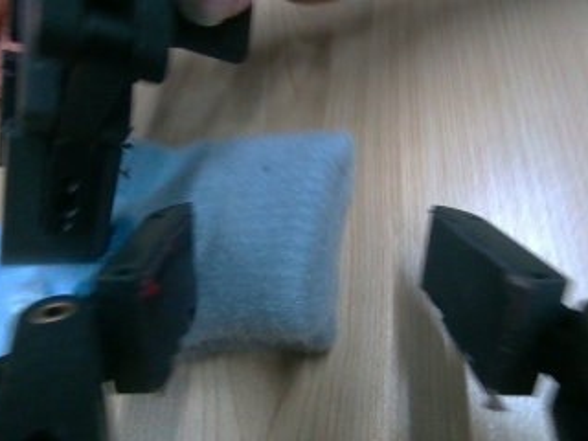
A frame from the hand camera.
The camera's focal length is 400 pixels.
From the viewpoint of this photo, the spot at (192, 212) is 3.7 inches away.
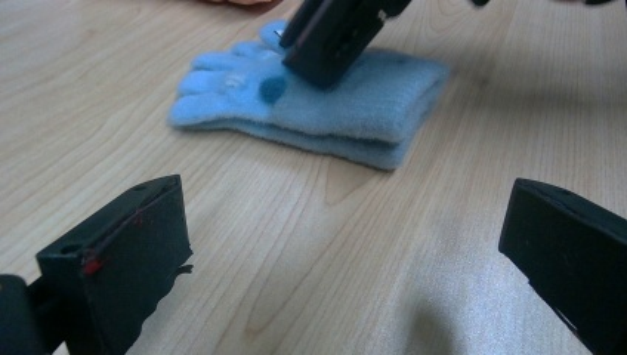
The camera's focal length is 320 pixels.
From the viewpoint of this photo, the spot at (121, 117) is 6.9 inches away.
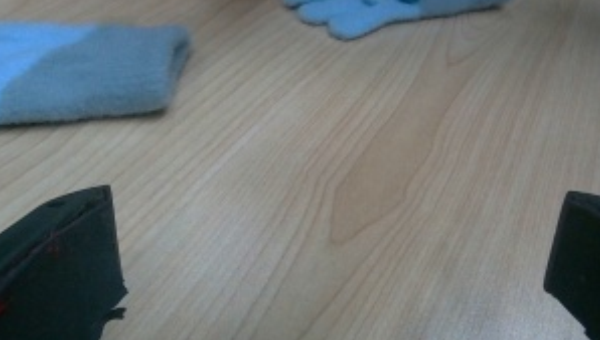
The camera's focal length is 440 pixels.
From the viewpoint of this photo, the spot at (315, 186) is 6.3 inches away.
